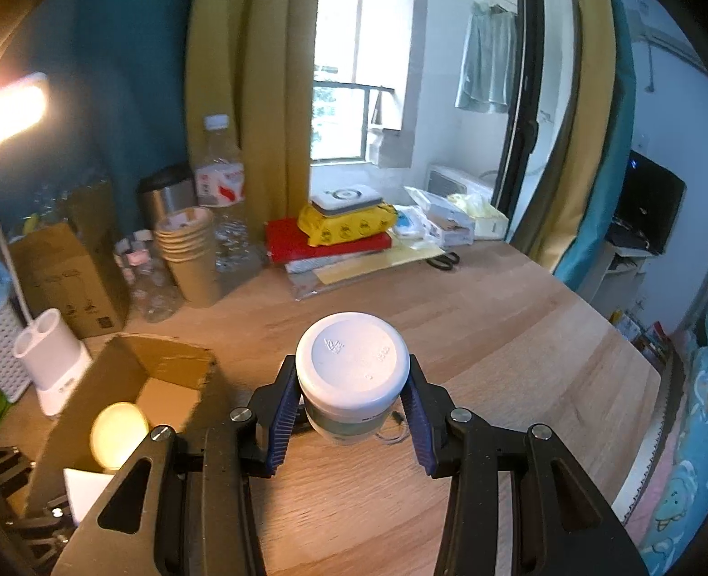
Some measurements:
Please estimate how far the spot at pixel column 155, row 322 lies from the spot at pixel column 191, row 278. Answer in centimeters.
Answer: It's about 8.4 centimetres.
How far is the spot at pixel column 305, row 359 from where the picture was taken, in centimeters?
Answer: Maybe 9.9 centimetres.
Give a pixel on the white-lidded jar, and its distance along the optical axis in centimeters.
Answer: column 352, row 364, 9.9 centimetres
